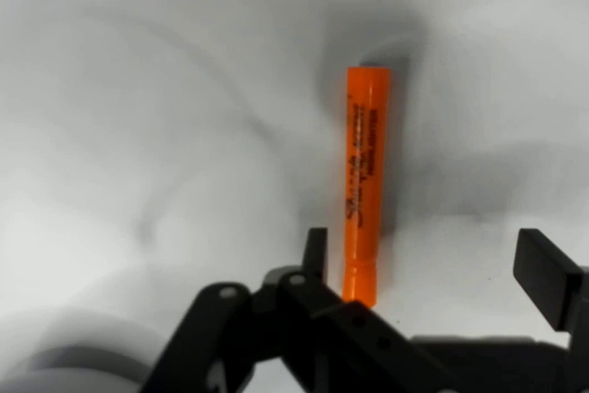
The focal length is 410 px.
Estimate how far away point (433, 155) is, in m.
0.20
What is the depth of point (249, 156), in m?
0.20
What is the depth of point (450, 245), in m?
0.21
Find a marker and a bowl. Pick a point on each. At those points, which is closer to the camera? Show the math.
Marker: at (367, 167), depth ≈ 18.8 cm
Bowl: at (70, 384), depth ≈ 21.0 cm
Depths: 18.8 < 21.0
Closer to the camera: marker
